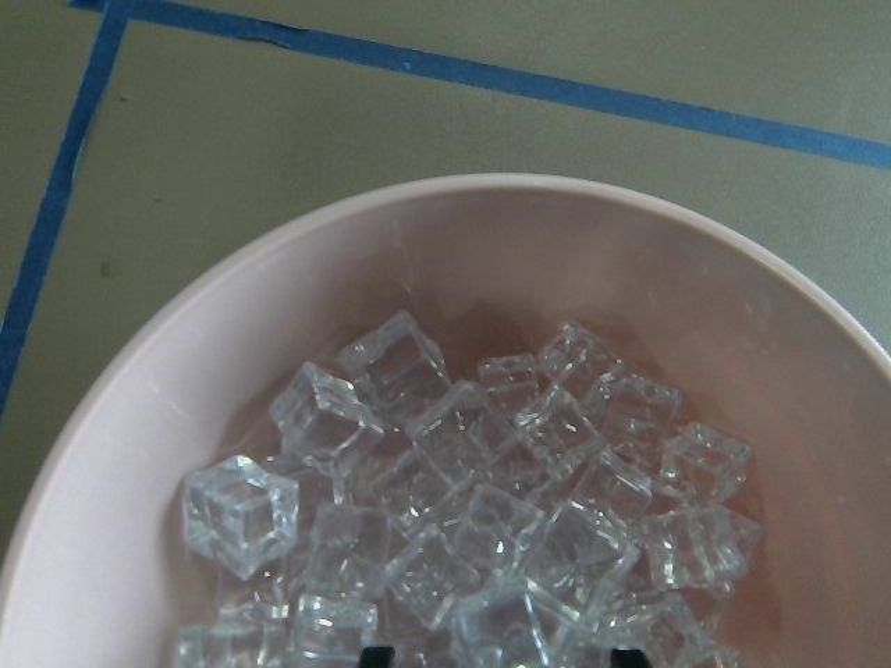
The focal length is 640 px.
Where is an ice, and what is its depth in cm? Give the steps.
Position in the image: (240, 508)
Edges: (184, 487), (294, 543)
Size in the image = √((294 − 184)² + (543 − 487)²) = 123 px
True size ≈ 3.4 cm
Depth = focal length × true size ÷ size in the image = 640 × 3.4 ÷ 123 = 17.7 cm
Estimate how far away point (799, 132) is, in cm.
25.2
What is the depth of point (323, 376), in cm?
18.8
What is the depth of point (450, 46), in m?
0.251
